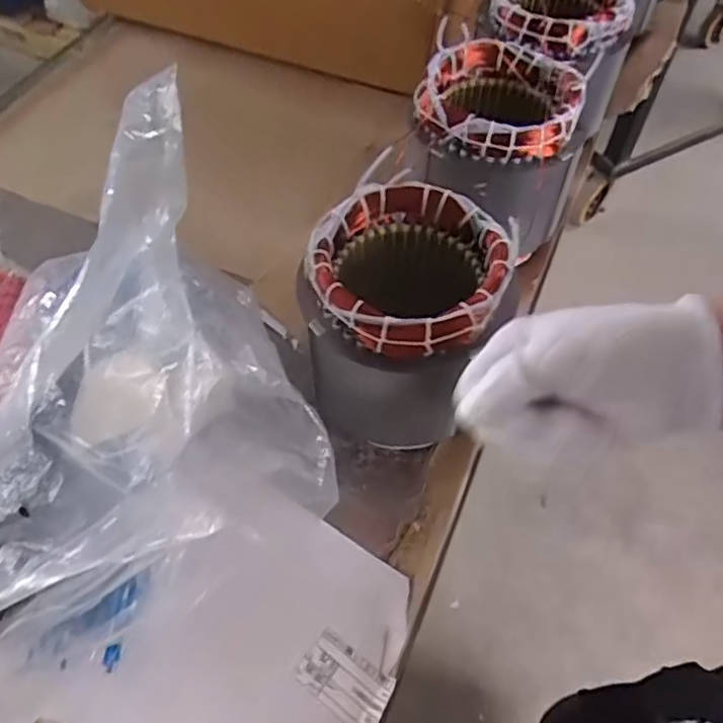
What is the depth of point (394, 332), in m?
0.42
